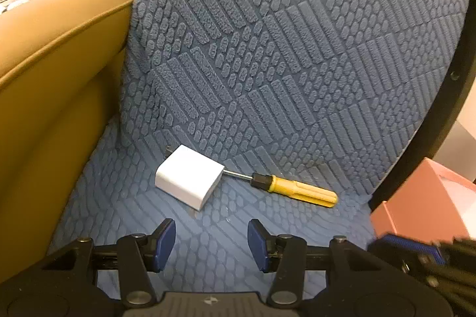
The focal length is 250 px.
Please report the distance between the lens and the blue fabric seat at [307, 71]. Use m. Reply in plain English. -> The blue fabric seat at [307, 71] appears at a camera distance of 0.226 m.
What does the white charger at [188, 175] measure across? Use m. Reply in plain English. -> The breadth of the white charger at [188, 175] is about 0.058 m.
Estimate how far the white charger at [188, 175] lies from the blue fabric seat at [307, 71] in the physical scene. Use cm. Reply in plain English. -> The segment joining the blue fabric seat at [307, 71] and the white charger at [188, 175] has a length of 16.2 cm.
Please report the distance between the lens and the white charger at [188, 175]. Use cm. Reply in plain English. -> The white charger at [188, 175] lies at roughly 24.5 cm from the camera.
